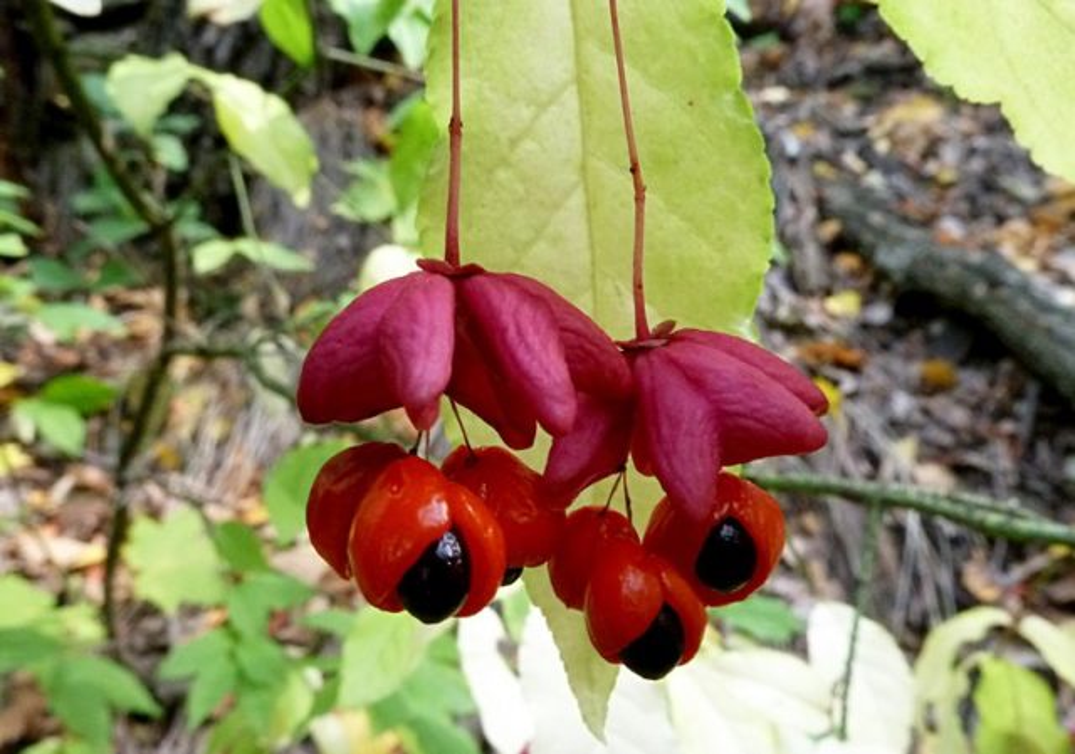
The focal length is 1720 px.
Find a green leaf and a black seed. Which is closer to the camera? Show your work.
Green leaf: at (575, 652), depth ≈ 11.5 cm
Black seed: at (437, 580), depth ≈ 9.4 cm
Comparison: 9.4 < 11.5
Closer to the camera: black seed
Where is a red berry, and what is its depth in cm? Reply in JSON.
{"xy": [425, 544], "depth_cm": 9.4}
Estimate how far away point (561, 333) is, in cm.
9.7
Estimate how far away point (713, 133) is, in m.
0.112
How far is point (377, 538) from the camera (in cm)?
9.4
